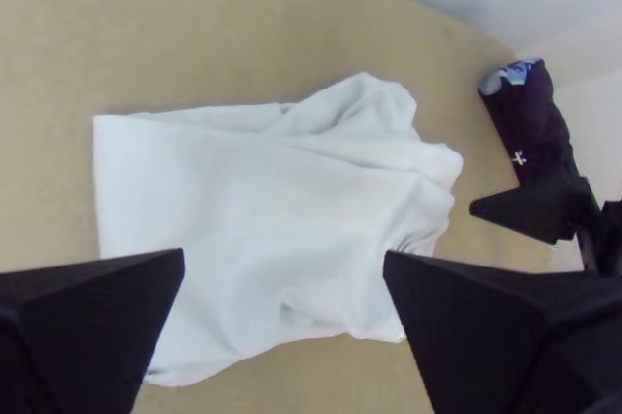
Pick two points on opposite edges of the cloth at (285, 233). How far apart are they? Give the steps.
Physical size ~ 19.3 cm
Opposite edges: (264, 104), (303, 339)
Size in the image = sqrt((303 - 264)**2 + (339 - 104)**2) = 238 px
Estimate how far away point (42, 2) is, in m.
0.212
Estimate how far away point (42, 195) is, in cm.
20.2
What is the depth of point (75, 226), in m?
0.211
